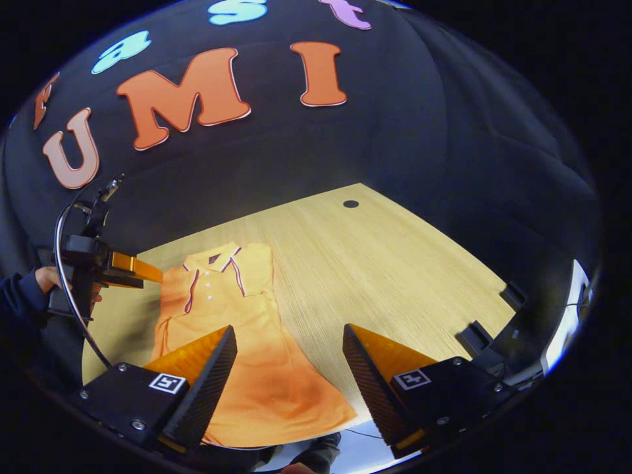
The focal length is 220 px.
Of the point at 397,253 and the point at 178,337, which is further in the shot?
the point at 397,253

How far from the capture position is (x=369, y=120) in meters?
0.593

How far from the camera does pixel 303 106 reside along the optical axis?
1.614 ft

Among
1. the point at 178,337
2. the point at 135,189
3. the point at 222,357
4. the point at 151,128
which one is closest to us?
the point at 222,357

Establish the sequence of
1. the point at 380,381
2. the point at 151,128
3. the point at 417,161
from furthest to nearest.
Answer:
the point at 417,161, the point at 151,128, the point at 380,381

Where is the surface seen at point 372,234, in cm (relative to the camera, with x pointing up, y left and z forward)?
(0.7, -15.2, 54.5)

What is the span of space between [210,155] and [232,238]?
0.292 m

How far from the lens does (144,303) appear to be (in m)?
0.383

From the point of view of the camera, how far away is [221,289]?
0.418 metres

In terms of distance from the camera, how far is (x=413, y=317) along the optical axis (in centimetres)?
32.4

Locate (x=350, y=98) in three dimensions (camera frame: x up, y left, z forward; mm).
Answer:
(482, -128, 512)

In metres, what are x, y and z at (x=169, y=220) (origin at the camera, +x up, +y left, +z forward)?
(0.066, 0.483, 0.576)

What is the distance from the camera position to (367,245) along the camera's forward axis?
0.512 meters

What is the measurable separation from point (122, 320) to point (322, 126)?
849 millimetres

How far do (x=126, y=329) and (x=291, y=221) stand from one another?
0.598 metres

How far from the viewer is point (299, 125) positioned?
0.535 metres

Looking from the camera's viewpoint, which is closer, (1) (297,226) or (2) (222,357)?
(2) (222,357)

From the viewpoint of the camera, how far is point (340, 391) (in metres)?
0.230

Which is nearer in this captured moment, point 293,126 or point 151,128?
point 151,128

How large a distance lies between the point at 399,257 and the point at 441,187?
1.436 feet

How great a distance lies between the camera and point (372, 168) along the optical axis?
0.756 m

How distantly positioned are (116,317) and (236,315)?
1.272ft

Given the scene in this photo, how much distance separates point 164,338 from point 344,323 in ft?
1.162
